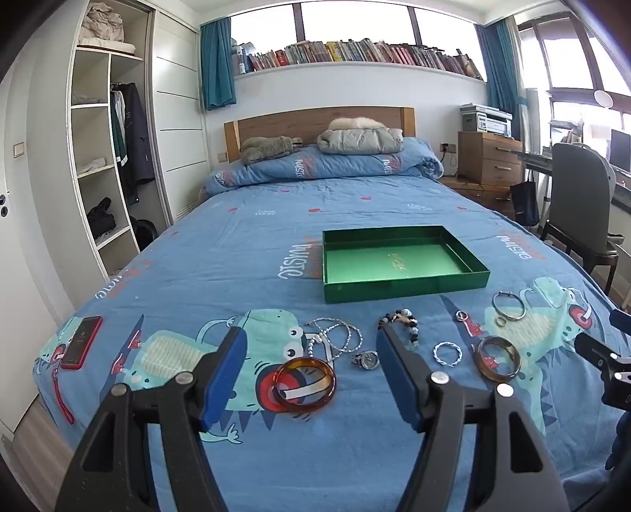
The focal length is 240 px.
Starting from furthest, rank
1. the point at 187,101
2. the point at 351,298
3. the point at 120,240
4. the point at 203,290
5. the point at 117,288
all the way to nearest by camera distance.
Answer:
the point at 187,101, the point at 120,240, the point at 117,288, the point at 203,290, the point at 351,298

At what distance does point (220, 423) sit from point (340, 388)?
0.145m

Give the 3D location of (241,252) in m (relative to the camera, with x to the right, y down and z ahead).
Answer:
(-0.173, -0.031, 0.575)

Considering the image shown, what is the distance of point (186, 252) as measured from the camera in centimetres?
63.9

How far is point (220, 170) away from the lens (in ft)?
4.706

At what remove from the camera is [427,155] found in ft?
4.358

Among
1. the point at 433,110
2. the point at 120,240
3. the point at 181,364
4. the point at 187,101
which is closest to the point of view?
the point at 181,364

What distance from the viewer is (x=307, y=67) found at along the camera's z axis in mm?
1483

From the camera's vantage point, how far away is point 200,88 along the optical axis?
5.034ft

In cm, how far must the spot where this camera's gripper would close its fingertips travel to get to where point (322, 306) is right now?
24.5

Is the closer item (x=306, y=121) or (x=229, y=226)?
(x=229, y=226)

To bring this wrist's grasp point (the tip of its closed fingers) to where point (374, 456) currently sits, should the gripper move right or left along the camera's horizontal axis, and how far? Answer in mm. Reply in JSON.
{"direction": "right", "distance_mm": 60}

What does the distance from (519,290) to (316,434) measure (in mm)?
424

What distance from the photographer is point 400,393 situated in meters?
0.078

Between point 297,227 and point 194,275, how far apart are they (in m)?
0.320

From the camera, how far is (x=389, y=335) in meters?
0.100

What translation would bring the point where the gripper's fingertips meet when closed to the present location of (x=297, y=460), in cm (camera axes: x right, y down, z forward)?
(-1.5, 15.6, 4.8)

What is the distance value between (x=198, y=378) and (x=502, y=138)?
2203mm

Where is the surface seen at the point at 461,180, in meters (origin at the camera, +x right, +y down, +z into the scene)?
(1.203, -0.688, 1.598)

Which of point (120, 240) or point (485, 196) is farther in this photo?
point (485, 196)

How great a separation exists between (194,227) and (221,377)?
2.945 ft

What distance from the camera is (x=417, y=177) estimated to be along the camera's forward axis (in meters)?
1.384

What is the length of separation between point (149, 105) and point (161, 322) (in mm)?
1508

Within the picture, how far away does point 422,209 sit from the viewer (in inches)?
30.55

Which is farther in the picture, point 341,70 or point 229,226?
point 341,70

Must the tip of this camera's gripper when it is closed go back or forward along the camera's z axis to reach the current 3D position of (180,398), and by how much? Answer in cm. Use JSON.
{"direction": "back", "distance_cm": 7.0}

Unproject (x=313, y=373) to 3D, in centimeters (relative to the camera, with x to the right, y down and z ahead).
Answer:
(0.2, 13.2, 27.5)
